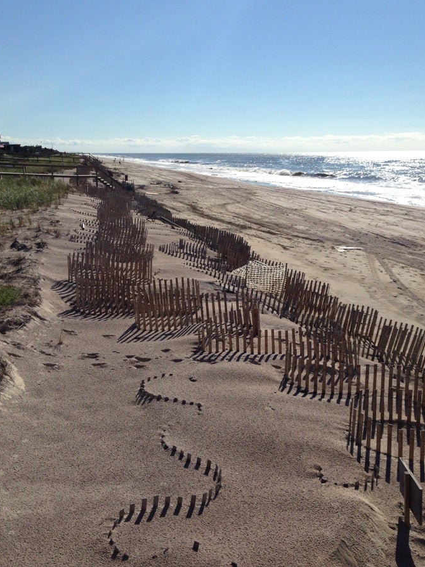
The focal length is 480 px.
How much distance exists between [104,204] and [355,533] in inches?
636

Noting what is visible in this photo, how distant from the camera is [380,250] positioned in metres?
18.5

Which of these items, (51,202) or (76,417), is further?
(51,202)

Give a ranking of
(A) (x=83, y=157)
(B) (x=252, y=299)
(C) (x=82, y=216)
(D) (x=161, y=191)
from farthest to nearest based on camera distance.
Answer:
(A) (x=83, y=157) → (D) (x=161, y=191) → (C) (x=82, y=216) → (B) (x=252, y=299)

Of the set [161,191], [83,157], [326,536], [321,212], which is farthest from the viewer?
[83,157]

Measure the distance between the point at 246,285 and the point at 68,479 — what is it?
23.4 ft

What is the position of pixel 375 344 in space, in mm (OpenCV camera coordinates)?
(2696, 999, 7940)

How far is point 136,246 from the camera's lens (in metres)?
12.0

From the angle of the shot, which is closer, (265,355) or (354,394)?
(354,394)

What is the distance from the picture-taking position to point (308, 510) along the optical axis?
12.6ft

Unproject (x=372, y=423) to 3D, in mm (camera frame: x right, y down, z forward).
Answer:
(1645, 1448, 4969)

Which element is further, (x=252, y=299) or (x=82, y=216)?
(x=82, y=216)

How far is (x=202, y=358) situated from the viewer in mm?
6609

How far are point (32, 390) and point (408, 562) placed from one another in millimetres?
4012

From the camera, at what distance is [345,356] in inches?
259

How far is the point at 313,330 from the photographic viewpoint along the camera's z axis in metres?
8.41

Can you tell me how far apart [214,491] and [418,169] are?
8380 cm

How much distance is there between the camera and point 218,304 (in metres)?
7.86

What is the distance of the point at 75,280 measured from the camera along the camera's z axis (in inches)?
365

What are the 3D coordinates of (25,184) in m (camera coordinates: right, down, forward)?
(-9.18, -4.86, 23.43)

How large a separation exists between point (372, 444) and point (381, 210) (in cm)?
2693

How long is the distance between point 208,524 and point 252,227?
19358mm

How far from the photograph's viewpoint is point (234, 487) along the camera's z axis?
4035 millimetres
